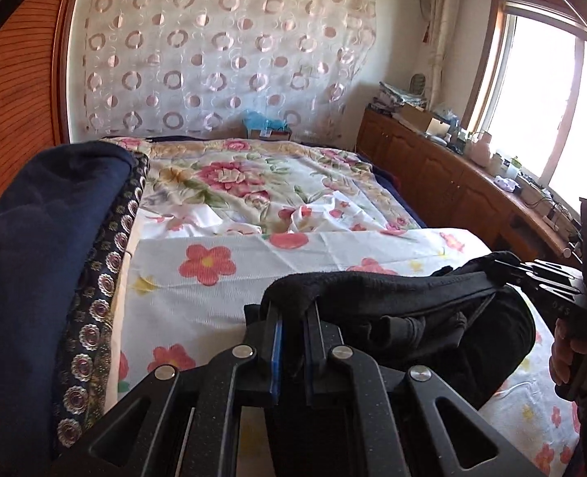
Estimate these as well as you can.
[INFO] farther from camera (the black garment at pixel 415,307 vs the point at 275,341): The black garment at pixel 415,307
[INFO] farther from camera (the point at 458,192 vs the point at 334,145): The point at 334,145
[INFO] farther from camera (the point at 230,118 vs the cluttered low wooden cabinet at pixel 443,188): The point at 230,118
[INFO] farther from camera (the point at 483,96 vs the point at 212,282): The point at 483,96
